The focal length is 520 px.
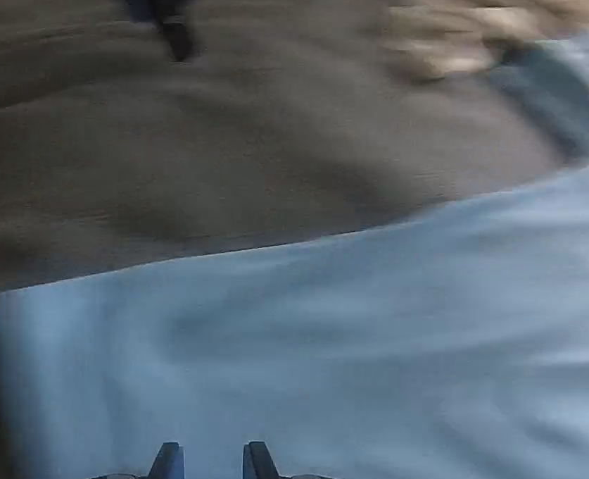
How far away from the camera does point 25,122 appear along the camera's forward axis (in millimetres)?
273

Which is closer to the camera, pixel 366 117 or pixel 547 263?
pixel 547 263

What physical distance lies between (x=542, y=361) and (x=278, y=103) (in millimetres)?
207

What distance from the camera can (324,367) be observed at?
0.184 m

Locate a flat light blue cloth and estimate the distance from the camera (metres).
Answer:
(430, 341), 0.207 metres

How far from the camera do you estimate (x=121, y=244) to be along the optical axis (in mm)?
231

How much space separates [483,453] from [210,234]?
15.3 centimetres

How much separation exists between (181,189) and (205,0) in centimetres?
22.8

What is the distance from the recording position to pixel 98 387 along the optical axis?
0.538ft

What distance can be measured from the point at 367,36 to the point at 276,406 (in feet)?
1.039

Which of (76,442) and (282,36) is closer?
(76,442)

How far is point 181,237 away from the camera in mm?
243

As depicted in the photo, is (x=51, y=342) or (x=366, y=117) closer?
(x=51, y=342)

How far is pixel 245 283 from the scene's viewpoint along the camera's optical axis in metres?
0.191

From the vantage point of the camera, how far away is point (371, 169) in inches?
11.43

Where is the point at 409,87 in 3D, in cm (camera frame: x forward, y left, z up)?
(35.3, -8.1, 10.7)

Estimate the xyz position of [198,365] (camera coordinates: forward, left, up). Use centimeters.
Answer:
(17.6, 3.3, -4.3)

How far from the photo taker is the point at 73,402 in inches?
6.18
